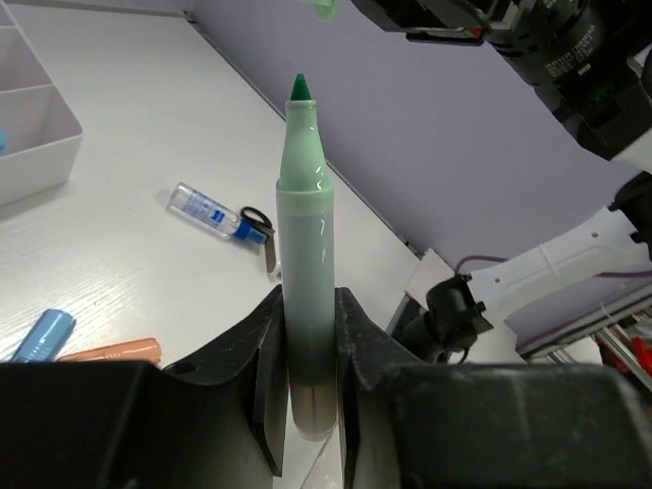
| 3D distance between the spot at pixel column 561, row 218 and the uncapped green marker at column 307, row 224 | 76.3cm |
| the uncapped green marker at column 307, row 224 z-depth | 9.9cm |
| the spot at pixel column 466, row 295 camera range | 52.6cm |
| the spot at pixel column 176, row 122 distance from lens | 60.5cm |
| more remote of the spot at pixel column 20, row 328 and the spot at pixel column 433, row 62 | the spot at pixel column 433, row 62 |
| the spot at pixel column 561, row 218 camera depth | 72.5cm |
